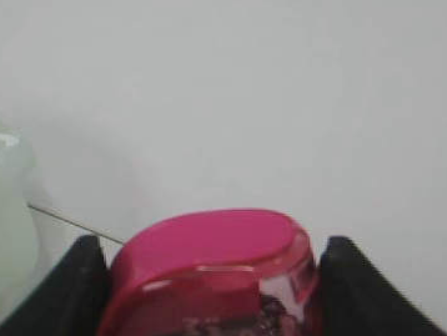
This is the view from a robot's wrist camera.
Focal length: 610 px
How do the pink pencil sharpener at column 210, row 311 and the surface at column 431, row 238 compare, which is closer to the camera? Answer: The pink pencil sharpener at column 210, row 311
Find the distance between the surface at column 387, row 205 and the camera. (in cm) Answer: 36.9 centimeters
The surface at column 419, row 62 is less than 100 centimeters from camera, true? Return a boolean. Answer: True
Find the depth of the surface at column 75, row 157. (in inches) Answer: 15.3 inches
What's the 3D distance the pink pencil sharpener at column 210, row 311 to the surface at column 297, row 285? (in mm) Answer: 15 millimeters
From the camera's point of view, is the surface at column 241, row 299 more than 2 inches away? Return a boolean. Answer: True
